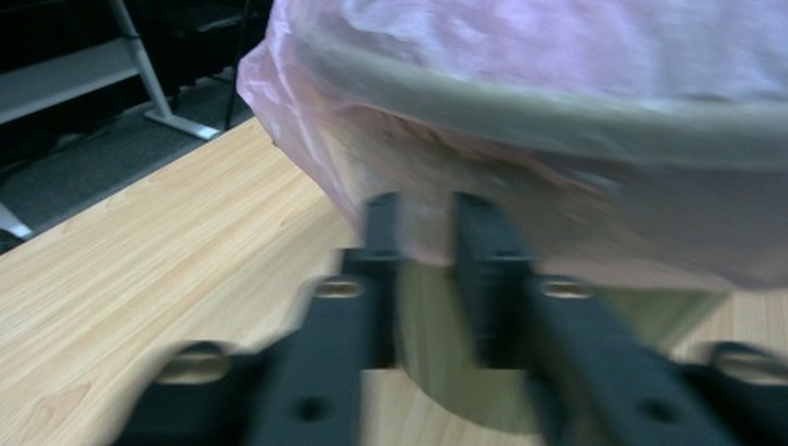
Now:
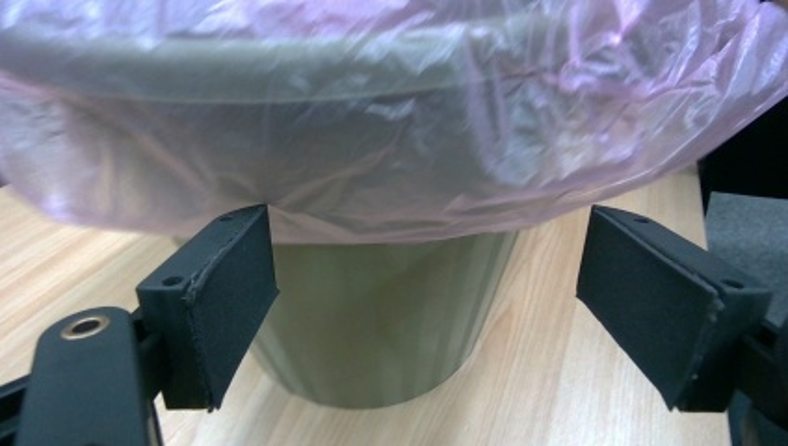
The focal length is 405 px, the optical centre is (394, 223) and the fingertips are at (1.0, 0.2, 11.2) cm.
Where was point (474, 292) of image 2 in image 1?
[680, 334]
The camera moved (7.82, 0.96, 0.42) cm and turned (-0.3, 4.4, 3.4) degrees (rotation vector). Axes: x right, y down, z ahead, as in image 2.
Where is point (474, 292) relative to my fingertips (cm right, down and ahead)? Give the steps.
Same point in image 1: (680, 334)
Lens distortion: small
Corrected for the turn = (680, 334) rotated by (0.3, -4.4, -3.4) degrees = (641, 311)
Shift in x = 641 - 474 = 167 px
Pixels from centre = 641 - 394 = 247 px
Depth = (focal length * move right - pixels from centre * move ahead) / shift = (405 * 7.82 - 247 * 0.42) / 167 = (3167.1 - 103.74) / 167 = 3063.36 / 167 = 18.3 cm
Right of the camera = (x - centre x) * depth / focal length = (474 - 394) * 18.3 / 405 = 3.6 cm
Down from the camera = (y - centre y) * depth / focal length = (292 - 223) * 18.3 / 405 = 3.1 cm
From the fingertips = (right, down, depth) - fingertips = (3.6, 3.1, 18.3) - (1.0, 0.2, 11.2) = (2.6, 2.9, 7.1) cm
Between the fingers? no
